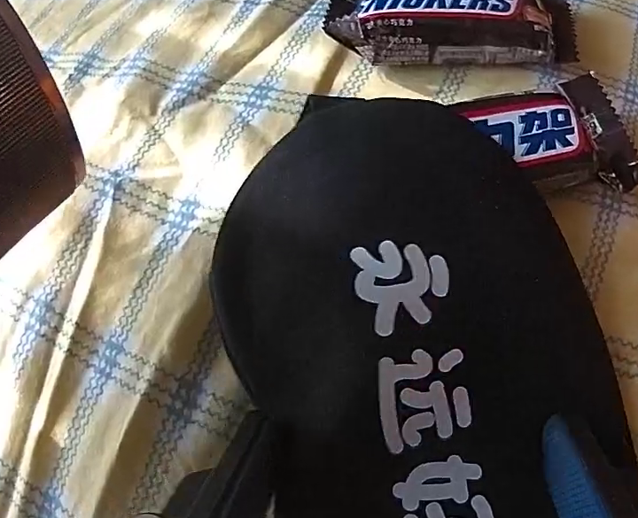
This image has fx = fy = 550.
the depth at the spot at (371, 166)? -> Roughly 127 millimeters.
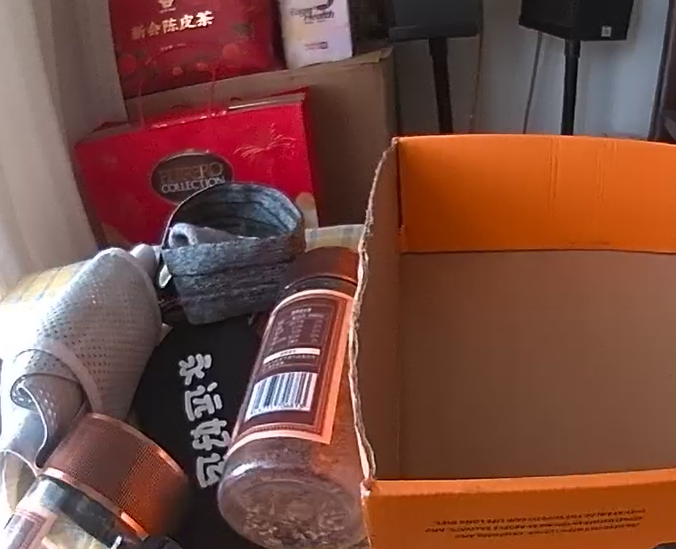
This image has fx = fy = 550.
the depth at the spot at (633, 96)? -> Roughly 963 millimeters.
